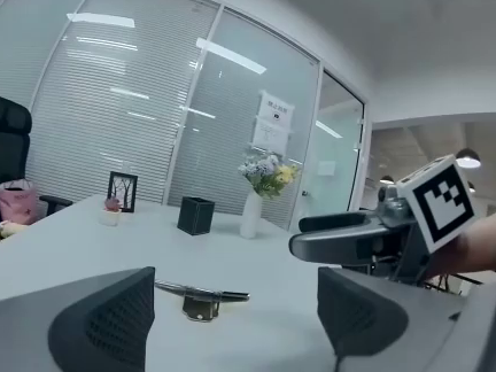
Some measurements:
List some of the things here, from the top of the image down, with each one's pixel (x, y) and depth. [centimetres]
- white paper sign: [273, 109], 132.4 cm
- white paper sign: [270, 137], 133.9 cm
- white paper sign: [325, 168], 174.5 cm
- flower bouquet: [266, 176], 61.9 cm
- black picture frame: [130, 181], 64.1 cm
- white flower vase: [252, 214], 65.9 cm
- black pen holder: [195, 215], 56.5 cm
- small pink potted plant: [110, 216], 44.9 cm

